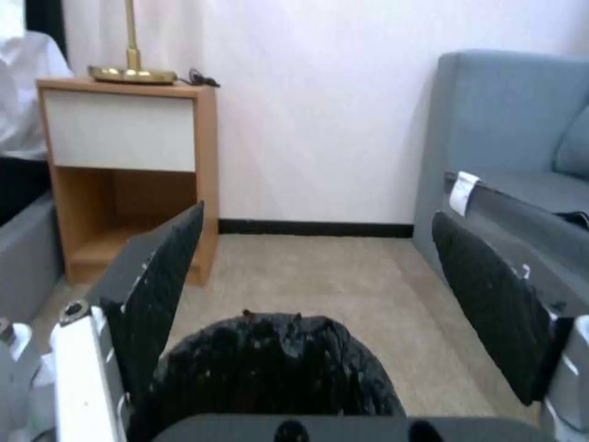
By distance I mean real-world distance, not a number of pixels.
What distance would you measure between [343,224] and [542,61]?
805 mm

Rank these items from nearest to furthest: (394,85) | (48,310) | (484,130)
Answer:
(48,310), (484,130), (394,85)

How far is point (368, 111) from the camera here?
45.68 inches

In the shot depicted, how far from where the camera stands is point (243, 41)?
107.8cm

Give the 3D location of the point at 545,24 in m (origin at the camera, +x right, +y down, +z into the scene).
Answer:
(0.949, -0.550, 1.119)

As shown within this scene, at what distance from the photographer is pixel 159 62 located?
3.533ft

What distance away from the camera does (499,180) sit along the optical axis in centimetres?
87.3

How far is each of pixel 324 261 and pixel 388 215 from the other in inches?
14.05

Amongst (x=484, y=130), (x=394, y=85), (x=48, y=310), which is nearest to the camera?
(x=48, y=310)

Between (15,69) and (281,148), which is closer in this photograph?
(15,69)

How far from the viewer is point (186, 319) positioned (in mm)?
805

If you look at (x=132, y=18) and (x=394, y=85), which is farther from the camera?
(x=394, y=85)

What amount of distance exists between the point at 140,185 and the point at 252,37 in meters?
0.582

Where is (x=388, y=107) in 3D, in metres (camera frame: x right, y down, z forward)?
(0.367, -0.327, 1.161)

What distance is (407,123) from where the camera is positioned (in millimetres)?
1181

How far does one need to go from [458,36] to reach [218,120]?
3.058 feet

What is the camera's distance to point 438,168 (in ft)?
3.596

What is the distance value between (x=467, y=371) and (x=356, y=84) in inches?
31.47

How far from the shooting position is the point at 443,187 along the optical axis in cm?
102.1

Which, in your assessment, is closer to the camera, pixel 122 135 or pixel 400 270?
pixel 122 135

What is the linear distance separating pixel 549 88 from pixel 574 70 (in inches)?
3.50

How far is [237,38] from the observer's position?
1.075m

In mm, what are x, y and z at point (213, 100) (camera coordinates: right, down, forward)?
(-276, -308, 1032)
